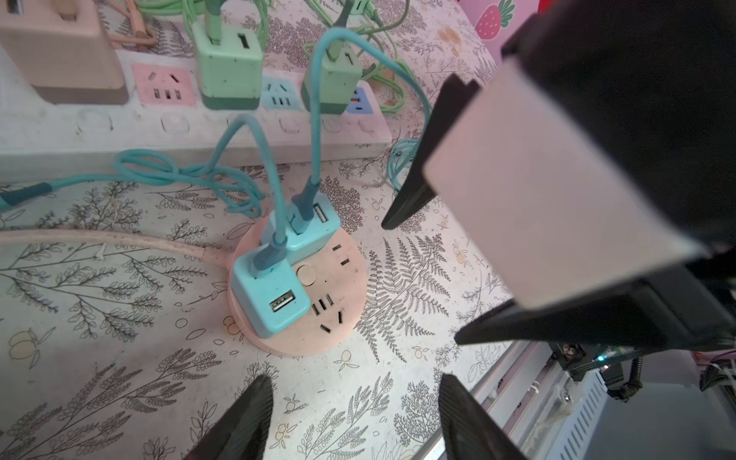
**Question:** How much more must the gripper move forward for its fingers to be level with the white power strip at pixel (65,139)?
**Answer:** About 3.9 inches.

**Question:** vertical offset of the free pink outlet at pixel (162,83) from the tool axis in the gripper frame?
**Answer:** 3.9 inches up relative to the gripper axis.

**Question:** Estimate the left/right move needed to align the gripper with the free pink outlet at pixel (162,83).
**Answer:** It comes to 5.5 inches left.

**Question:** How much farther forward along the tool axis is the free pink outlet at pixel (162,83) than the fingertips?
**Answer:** Approximately 6.1 inches.

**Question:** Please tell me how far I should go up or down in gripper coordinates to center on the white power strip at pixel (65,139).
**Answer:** The gripper should go 2.8 inches up.

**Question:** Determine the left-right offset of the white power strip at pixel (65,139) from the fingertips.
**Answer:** Roughly 6.6 inches left.

